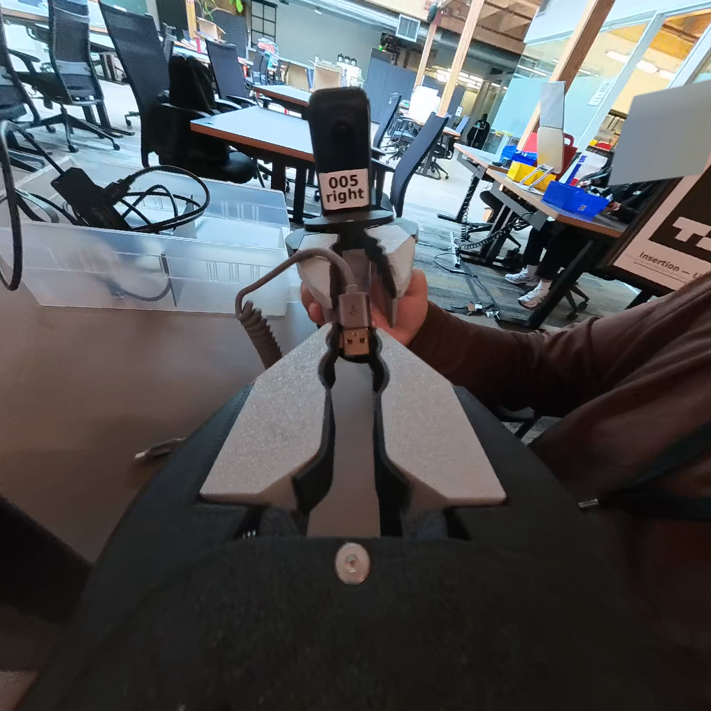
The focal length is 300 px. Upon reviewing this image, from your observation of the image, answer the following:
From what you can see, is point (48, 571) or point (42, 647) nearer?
point (48, 571)

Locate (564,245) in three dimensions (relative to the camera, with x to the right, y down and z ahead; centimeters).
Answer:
(141.6, -74.5, 202.5)

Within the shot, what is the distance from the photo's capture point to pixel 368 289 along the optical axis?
0.235 m

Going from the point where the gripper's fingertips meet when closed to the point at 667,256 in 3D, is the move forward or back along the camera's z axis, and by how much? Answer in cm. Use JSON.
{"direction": "forward", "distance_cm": 49.4}

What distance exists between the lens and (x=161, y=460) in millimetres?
243

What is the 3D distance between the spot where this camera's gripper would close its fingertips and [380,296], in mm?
89

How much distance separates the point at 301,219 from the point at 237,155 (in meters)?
0.729

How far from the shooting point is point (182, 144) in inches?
62.36

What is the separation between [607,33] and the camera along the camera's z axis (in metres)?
4.027

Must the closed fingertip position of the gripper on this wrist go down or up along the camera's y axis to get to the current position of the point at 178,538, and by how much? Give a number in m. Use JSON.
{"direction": "down", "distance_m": 0.050}

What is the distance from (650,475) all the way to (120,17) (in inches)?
96.30

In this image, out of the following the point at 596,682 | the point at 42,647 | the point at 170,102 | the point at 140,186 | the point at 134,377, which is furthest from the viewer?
the point at 170,102

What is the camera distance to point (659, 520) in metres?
0.230

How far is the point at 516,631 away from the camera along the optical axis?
0.140 feet

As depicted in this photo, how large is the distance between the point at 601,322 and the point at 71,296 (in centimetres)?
60.4

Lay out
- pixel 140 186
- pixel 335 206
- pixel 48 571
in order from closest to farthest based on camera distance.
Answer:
pixel 48 571, pixel 335 206, pixel 140 186

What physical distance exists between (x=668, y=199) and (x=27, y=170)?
3.403 meters

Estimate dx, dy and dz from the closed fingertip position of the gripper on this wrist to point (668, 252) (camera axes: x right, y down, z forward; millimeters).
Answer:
(676, -207, 491)

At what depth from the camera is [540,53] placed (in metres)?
4.892

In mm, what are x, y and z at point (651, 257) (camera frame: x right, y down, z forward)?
(654, -216, 659)

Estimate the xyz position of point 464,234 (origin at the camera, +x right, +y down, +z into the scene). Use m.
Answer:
(1.150, -1.284, 3.157)

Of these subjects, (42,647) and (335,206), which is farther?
(335,206)

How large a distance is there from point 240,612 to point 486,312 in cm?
236.7

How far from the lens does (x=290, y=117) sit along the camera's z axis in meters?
2.050

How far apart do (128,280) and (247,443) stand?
13.87 inches

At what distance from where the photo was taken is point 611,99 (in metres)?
3.990

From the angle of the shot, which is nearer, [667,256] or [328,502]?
[328,502]
